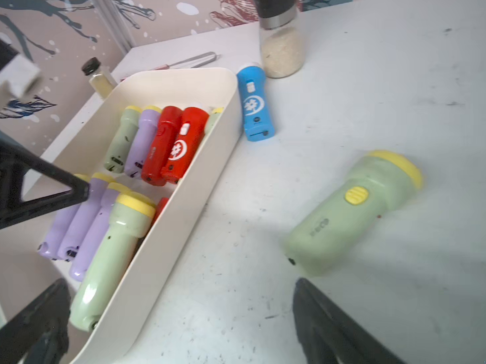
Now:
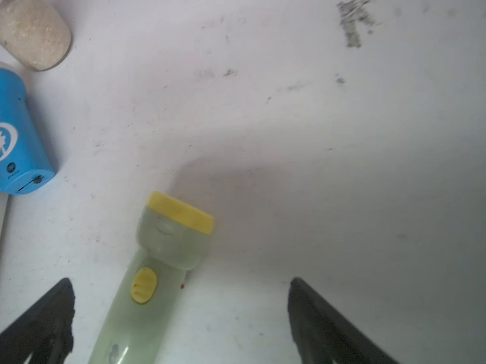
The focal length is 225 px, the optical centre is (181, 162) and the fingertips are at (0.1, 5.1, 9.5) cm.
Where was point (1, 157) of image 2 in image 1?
[251, 113]
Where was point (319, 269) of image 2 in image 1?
out of view
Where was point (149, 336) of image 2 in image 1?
[352, 225]
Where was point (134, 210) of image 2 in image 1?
[332, 171]
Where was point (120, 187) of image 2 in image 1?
[323, 155]
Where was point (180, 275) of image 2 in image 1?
[382, 206]
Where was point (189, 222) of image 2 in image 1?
[405, 167]
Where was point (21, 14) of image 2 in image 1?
[289, 41]
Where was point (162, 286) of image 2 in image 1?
[370, 201]
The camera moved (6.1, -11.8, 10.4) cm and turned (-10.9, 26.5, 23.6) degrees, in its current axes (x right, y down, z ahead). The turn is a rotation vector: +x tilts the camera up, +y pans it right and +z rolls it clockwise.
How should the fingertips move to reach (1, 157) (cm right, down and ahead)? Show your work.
Match in image 1: (251, 113)
Lens distortion: small
Corrected for the turn = (251, 113) rotated by (10.9, -26.5, -23.6) degrees = (112, 63)
Shift in x = 112 - 1 = 111 px
Pixels from centre = 112 - 181 = -69 px
Depth = (focal length × move right - pixels from centre × move ahead) / shift = (225 × 6.1 - (-69) × 10.4) / 111 = (1372.5 - (-717.6)) / 111 = 2090.1 / 111 = 18.8 cm
Right of the camera = (x - centre x) × depth / focal length = (1 - 181) × 18.8 / 225 = -15.0 cm
Down from the camera = (y - centre y) × depth / focal length = (157 - 162) × 18.8 / 225 = -0.4 cm
Offset = (right, down, depth) - fingertips = (-15.0, -0.4, 18.8) - (0.1, 5.1, 9.5) = (-15.1, -5.5, 9.3) cm
Between the fingers? no
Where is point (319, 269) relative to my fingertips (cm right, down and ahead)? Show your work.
Match in image 1: out of view, so can't triangulate
Depth by eye ≈ 14.2 cm
Right of the camera ≈ 8.8 cm
Down from the camera ≈ 6.3 cm
Offset = (right, down, depth) - fingertips = (8.8, 6.3, 14.2) - (0.1, 5.1, 9.5) = (8.7, 1.2, 4.7) cm
Between the fingers? no
